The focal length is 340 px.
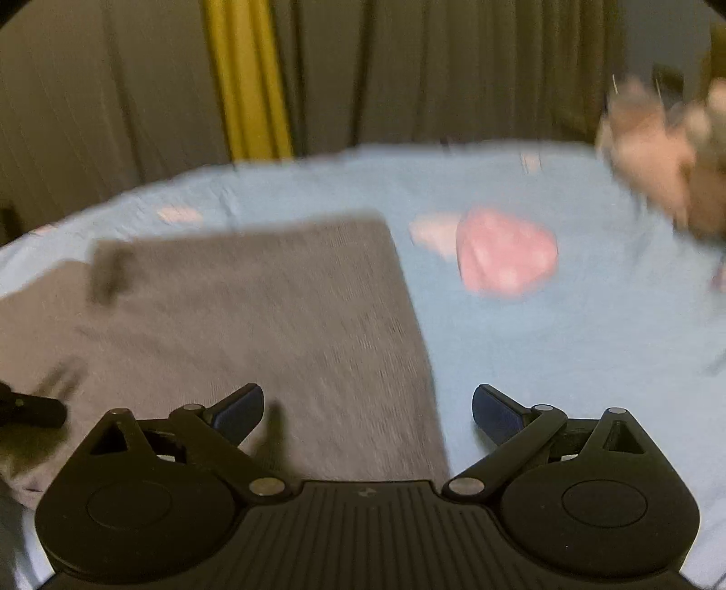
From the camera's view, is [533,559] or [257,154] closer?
[533,559]

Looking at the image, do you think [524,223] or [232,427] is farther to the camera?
[524,223]

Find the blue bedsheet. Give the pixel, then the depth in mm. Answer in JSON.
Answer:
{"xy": [567, 354], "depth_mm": 181}

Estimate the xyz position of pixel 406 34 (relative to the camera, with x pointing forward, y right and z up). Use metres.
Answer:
(0.809, 0.121, 0.879)

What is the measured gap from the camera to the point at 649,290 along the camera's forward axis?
0.685 feet

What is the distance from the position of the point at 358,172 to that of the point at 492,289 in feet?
0.812

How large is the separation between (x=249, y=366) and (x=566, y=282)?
0.230 meters

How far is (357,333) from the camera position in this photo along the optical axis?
184mm

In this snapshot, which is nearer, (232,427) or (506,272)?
(232,427)

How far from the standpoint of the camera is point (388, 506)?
0.051 m

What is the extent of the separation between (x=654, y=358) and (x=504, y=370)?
0.116m

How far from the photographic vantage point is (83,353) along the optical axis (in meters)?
0.172

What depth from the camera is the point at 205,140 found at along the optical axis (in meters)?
0.976

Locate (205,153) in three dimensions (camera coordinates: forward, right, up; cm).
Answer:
(100.6, -58.8, 55.0)

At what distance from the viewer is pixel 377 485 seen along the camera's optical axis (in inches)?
2.24

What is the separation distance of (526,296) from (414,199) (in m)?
0.173

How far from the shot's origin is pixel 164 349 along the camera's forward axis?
179 mm

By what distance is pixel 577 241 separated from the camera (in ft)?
0.864
